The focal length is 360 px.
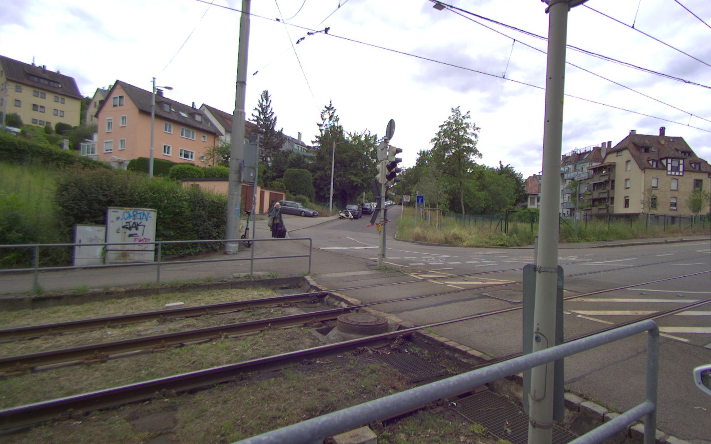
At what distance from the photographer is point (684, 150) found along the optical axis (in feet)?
208

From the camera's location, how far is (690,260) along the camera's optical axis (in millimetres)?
11776

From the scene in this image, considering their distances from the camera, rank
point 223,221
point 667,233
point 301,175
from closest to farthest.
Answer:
point 223,221 → point 667,233 → point 301,175

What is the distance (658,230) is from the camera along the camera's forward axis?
25618mm

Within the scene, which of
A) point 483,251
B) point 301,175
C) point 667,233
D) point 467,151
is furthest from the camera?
point 467,151

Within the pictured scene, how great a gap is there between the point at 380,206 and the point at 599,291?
5.64 m

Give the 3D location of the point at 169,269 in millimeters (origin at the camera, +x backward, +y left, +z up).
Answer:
(-8767, 4552, -1033)

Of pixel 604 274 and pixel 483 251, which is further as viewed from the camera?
pixel 483 251

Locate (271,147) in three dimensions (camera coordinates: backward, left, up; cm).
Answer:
(-5565, 1325, 1131)

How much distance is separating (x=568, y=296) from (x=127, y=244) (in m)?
10.5

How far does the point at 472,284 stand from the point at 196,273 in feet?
20.4

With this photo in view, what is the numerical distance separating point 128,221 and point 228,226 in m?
2.87

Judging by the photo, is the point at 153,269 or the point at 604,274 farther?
the point at 604,274

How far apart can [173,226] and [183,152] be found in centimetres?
4736

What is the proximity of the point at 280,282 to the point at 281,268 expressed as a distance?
0.54 metres

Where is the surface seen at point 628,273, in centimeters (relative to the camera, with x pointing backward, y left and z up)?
(-934, -692, -119)

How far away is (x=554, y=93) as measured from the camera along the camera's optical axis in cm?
230

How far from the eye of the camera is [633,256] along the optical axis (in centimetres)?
1293

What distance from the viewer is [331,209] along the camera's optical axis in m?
43.4

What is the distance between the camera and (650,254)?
1344 centimetres

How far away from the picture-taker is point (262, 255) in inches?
429

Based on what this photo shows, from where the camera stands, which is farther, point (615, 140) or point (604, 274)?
point (615, 140)

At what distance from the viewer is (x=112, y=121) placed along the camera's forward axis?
1807 inches
